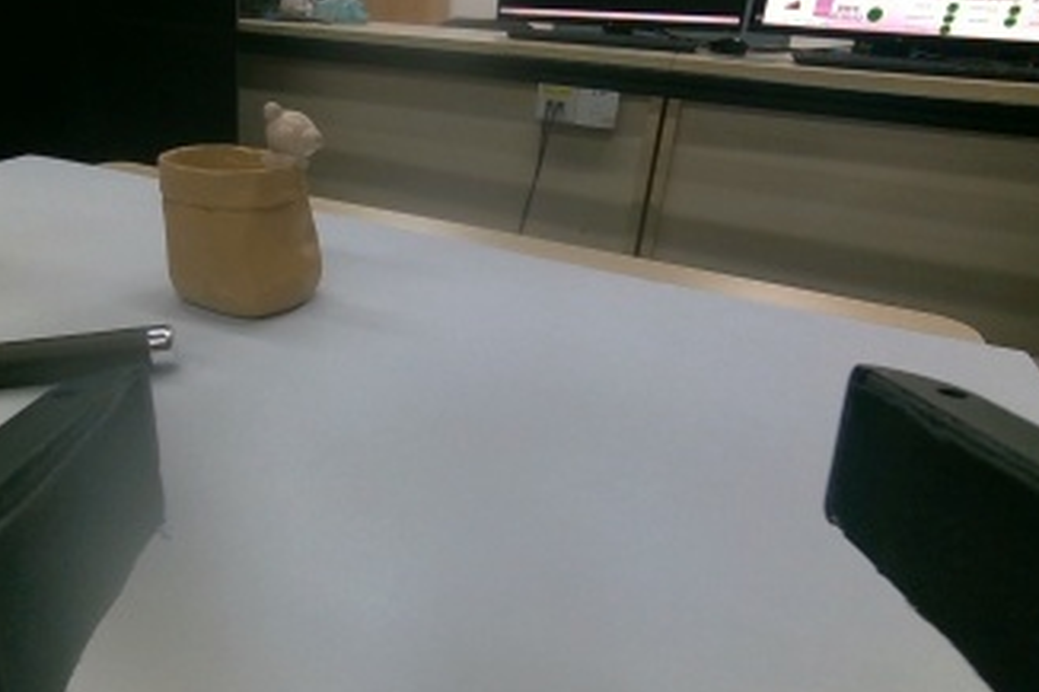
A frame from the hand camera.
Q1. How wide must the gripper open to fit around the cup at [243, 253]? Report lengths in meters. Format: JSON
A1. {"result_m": 0.077}

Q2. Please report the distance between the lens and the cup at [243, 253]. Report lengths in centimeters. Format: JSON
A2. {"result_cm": 35.3}

